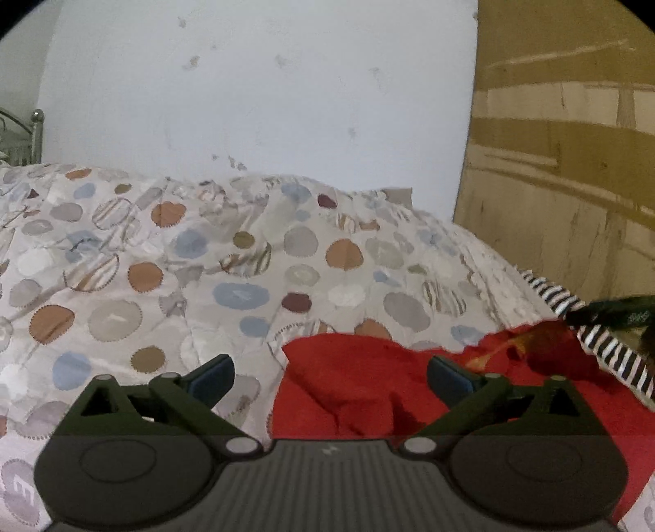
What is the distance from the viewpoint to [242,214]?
0.48m

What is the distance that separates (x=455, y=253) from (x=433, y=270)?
0.289ft

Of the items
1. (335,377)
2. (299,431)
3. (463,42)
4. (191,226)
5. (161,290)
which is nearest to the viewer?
(299,431)

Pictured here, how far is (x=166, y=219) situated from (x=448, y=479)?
482 mm

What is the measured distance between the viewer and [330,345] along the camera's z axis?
268 mm

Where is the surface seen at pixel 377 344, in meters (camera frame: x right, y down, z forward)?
(0.043, 0.056, 0.275)

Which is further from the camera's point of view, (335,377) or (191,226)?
(191,226)

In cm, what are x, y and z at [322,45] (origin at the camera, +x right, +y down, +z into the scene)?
(-3.8, -107.2, 105.3)

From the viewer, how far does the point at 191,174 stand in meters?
1.21

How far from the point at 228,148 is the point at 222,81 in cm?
32.1

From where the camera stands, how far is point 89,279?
29.7cm

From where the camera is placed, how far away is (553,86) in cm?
72.0

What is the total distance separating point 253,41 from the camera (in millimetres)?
993

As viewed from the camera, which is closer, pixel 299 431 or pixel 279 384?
pixel 299 431

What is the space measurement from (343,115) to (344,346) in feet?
4.10

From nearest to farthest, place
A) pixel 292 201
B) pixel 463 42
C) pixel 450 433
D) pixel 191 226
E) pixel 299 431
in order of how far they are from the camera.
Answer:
pixel 450 433
pixel 299 431
pixel 191 226
pixel 292 201
pixel 463 42

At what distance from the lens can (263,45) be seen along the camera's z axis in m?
1.01

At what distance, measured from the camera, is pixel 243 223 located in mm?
478

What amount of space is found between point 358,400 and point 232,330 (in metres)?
0.16

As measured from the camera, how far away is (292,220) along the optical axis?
1.653ft

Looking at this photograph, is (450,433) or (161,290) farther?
(161,290)

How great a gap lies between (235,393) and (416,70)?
1532mm

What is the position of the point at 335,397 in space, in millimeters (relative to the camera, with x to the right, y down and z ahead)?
(4, 89, 226)
